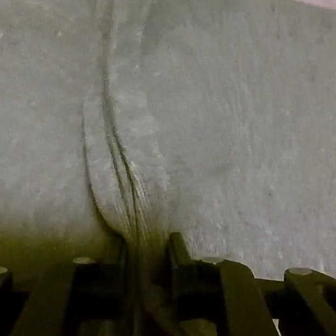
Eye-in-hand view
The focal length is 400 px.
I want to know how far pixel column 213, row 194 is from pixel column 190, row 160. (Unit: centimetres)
Just about 1.9 cm.
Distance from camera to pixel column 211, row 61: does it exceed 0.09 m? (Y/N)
Y.
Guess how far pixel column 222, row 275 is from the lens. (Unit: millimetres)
Pixel column 222, row 275 sits about 100 mm away.
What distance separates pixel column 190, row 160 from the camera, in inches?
It's roughly 7.3 in from the lens.
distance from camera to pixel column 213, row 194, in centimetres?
I'd say 18.2 cm.
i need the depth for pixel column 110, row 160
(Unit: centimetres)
It's about 17.5 cm away.
